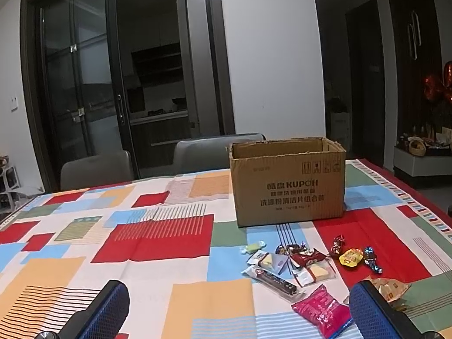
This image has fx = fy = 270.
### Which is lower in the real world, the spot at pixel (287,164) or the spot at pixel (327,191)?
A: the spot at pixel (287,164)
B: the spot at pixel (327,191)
B

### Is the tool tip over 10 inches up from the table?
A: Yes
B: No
B

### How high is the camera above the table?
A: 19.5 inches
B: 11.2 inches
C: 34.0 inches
B

